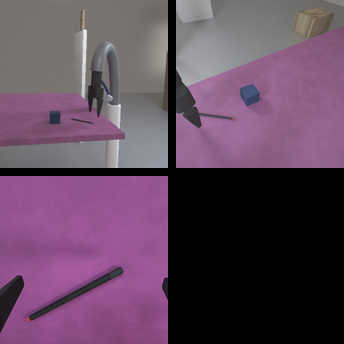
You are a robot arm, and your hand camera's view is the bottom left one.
In the actual world, point (148, 337) is how far from the pen at (77, 293)?
5.3in
How much greater is the camera distance to point (73, 266) than to point (95, 187)?
1.5in
Which is nearest the camera out of point (104, 219) and the pen at (77, 293)?
Point (104, 219)
Quick one: point (114, 310) nearer the lens than point (165, 257)? (yes/no)
No
what is distance between point (165, 257) and point (98, 256)
2.5in
